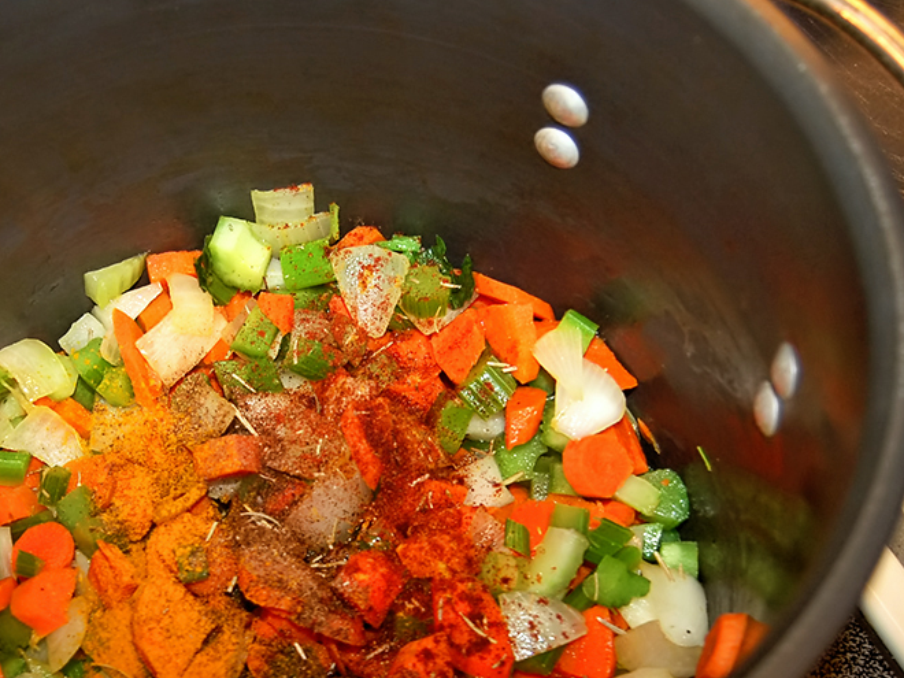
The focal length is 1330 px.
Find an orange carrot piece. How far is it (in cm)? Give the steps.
Location: (136, 359)
Edge pixels: (115, 308), (152, 406)
Size in pixels = √((152 - 115)² + (406 - 308)²) = 105 px
Physical size ≈ 2.8 cm
Depth = focal length × physical size / size in pixels = 1330 × 2.8 / 105 = 35.5 cm
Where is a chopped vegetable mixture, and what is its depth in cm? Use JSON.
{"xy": [292, 555], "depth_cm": 31.6}
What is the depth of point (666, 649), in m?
0.308
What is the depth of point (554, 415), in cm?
34.2
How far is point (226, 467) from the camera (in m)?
0.327
